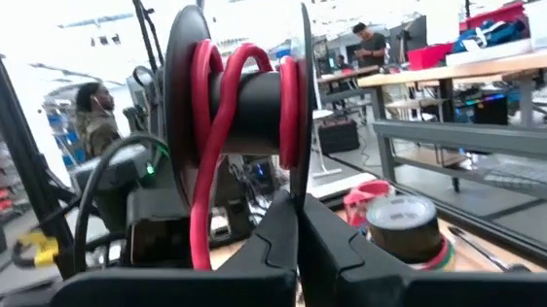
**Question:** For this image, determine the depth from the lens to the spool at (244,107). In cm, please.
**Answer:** 10.3 centimeters or so.

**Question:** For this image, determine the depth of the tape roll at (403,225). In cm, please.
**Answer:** 47.6 centimeters or so.

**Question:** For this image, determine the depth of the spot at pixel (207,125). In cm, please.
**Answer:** 10.2 centimeters or so.

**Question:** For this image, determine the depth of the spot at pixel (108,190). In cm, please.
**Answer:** 25.6 centimeters or so.

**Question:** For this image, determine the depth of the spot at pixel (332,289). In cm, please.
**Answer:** 6.7 centimeters or so.

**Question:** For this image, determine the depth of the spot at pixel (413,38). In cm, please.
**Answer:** 257.2 centimeters or so.

